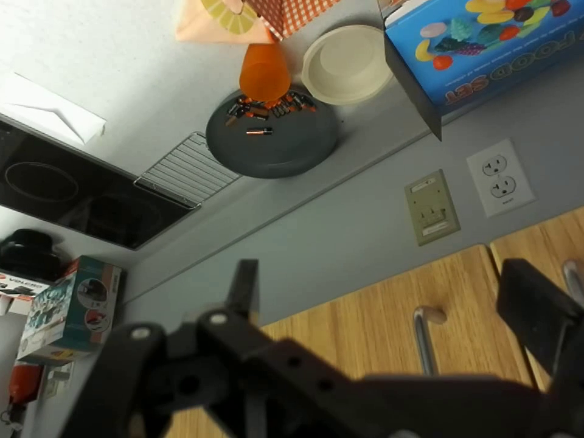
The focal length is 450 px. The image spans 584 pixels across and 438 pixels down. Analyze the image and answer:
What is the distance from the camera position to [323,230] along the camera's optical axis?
87.7 centimetres

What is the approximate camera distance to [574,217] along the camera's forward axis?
0.779 ft

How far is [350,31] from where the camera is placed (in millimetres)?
697

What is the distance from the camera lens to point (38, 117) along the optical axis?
32.59 inches

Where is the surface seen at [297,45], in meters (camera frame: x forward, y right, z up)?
(0.723, 0.009, 0.281)

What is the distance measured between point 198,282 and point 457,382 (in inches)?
41.25

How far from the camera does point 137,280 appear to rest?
1.300 meters

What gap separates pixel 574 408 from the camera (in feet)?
0.254

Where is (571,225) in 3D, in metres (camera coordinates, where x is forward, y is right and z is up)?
(0.237, 0.148, -0.003)

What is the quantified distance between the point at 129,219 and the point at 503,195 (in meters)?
0.870

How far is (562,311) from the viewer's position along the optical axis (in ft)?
0.411

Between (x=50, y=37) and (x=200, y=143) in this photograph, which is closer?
(x=50, y=37)

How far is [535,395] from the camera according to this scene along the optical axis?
91mm

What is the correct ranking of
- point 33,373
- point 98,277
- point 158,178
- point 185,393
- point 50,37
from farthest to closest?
point 33,373 > point 98,277 > point 158,178 > point 50,37 > point 185,393

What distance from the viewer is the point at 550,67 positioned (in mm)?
673

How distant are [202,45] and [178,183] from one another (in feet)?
1.244

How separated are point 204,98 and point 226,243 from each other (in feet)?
1.251

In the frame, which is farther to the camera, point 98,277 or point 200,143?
point 98,277

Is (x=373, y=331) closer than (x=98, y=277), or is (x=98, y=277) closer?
(x=373, y=331)

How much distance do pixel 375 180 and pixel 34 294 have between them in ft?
3.563

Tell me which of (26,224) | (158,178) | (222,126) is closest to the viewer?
(222,126)

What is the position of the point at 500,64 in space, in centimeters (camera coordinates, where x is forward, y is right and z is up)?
(57.5, 26.7, 19.8)

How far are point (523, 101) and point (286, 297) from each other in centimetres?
53.1
